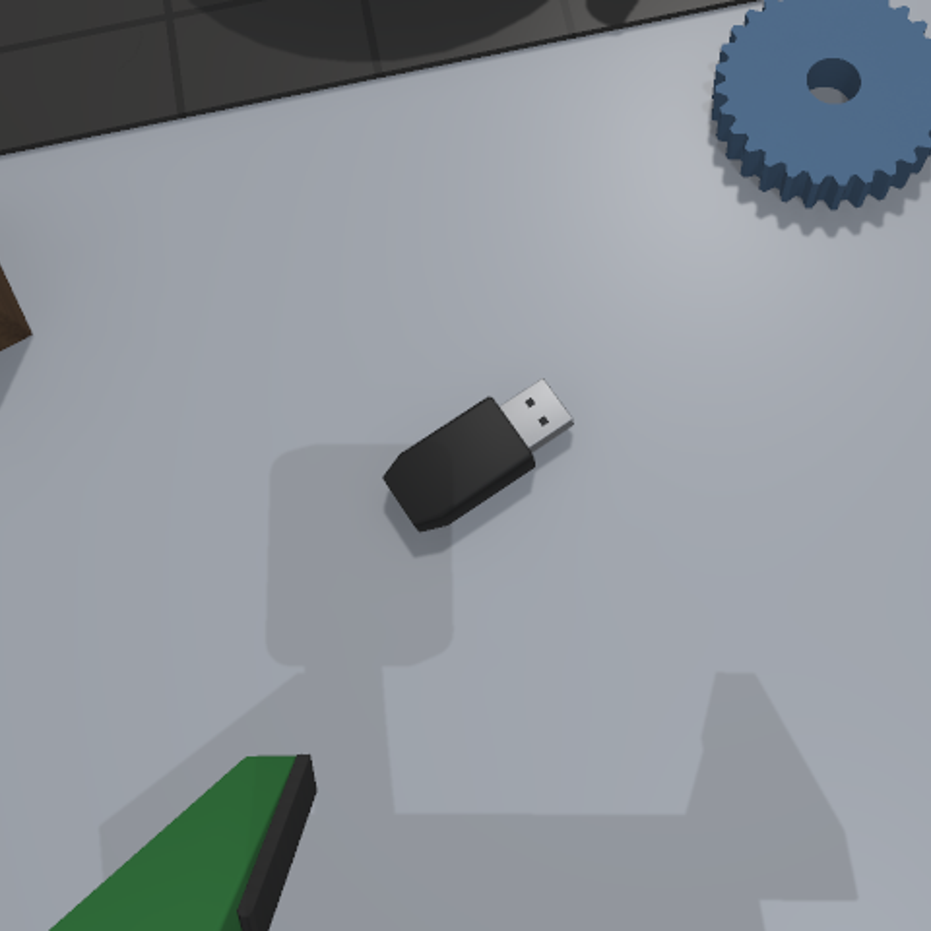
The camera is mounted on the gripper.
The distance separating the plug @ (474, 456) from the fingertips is 11.0 cm.
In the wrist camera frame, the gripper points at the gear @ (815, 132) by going up.
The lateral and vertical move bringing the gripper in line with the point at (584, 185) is 1.0 cm left and 3.5 cm up.
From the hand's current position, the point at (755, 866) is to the right.
